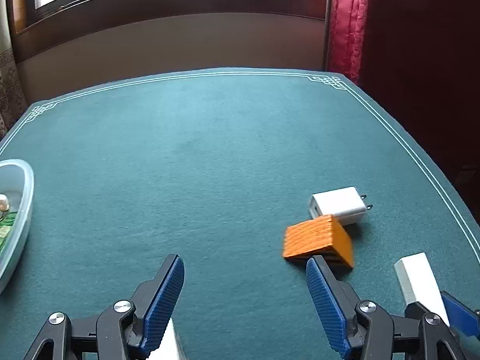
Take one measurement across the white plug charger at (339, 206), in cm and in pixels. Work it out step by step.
Actual size ≈ 3.1 cm
Edges: (337, 189), (343, 225)
Size in the image = √((343 - 337)² + (225 - 189)²) = 36 px
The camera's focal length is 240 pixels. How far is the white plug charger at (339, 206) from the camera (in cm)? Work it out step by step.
Distance = focal length × actual size / size in the image = 240 × 3.1 / 36 = 20.7 cm
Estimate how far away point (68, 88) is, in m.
0.57
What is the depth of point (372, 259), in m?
0.18
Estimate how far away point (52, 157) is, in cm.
25.4
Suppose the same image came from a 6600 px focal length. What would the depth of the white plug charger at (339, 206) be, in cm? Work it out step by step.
Distance = focal length × actual size / size in the image = 6600 × 3.1 / 36 = 568.3 cm
